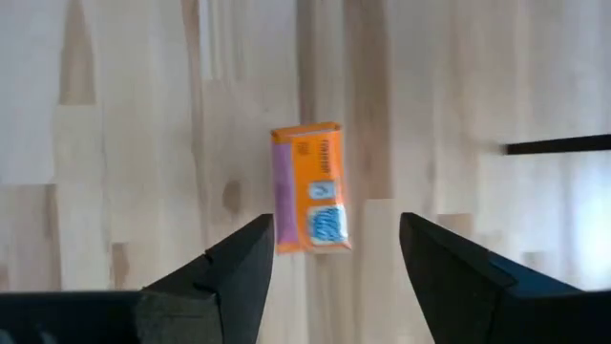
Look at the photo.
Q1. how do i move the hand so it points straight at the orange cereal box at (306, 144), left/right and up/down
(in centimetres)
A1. left: 1.3 and up: 1.1

